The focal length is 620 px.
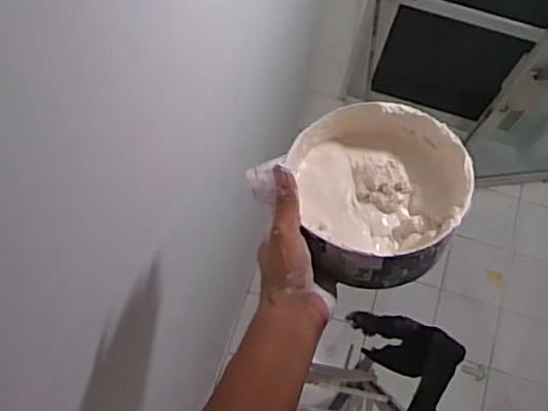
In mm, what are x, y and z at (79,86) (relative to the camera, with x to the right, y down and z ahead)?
(-185, -113, 593)

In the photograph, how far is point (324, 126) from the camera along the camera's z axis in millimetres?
641

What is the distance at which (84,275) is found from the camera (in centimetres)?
60.8

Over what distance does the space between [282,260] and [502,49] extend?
228.6 cm

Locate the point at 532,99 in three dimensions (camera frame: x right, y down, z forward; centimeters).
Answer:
(89.9, -36.7, 213.7)

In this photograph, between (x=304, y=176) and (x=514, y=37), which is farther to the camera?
(x=514, y=37)

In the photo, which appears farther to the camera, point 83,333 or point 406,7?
point 406,7

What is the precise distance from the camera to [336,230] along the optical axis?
0.63 metres

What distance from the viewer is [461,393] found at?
8.943 ft

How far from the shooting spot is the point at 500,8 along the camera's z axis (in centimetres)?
239.4

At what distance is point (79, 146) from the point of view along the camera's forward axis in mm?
597

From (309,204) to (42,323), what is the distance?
0.27m

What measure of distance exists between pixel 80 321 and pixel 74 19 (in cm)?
28.9

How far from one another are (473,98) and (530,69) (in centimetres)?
65.1

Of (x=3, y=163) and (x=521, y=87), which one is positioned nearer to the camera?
(x=3, y=163)

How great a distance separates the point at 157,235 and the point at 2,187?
30.7cm

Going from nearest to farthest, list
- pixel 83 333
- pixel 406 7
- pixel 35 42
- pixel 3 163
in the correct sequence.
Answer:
pixel 3 163, pixel 35 42, pixel 83 333, pixel 406 7

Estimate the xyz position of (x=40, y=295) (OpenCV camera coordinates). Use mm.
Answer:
(-200, 77, 535)

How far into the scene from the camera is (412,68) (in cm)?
264.7

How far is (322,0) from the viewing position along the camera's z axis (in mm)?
2427

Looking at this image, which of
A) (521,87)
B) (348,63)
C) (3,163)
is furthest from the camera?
(348,63)

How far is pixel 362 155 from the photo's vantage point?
2.127ft

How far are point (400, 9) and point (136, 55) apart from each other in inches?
76.94
